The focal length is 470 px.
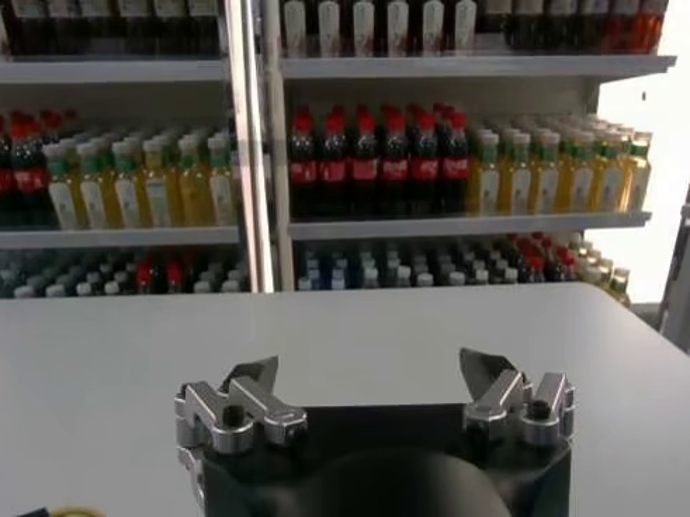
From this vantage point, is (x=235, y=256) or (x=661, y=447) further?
(x=235, y=256)

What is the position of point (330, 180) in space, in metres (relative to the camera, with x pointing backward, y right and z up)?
(-1.076, -0.032, 0.179)

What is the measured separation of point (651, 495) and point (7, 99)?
165.3cm

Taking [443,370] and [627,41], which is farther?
[627,41]

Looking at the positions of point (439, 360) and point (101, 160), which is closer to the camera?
point (439, 360)

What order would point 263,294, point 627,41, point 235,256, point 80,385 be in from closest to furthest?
1. point 80,385
2. point 263,294
3. point 627,41
4. point 235,256

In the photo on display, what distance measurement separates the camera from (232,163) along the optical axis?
3.085 ft

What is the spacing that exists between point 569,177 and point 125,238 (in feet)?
3.422

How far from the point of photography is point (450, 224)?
1.089 meters

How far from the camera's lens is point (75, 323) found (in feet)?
1.707

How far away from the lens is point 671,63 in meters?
1.025

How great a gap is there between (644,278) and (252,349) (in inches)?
68.35

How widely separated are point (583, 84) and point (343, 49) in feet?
2.560

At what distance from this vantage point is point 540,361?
1.407 feet

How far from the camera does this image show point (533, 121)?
122.6 centimetres

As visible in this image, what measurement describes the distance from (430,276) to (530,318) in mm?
648

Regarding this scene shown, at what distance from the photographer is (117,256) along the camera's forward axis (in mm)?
1333

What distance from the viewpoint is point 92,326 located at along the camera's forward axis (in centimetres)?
51.3

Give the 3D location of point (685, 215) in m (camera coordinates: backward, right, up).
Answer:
(-0.956, 0.719, 0.090)

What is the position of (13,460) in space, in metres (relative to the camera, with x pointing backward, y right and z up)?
(-0.335, -0.236, -0.144)

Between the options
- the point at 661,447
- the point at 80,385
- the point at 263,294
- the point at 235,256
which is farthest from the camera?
the point at 235,256

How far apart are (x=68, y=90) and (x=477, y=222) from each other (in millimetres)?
1176

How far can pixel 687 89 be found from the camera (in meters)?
1.423
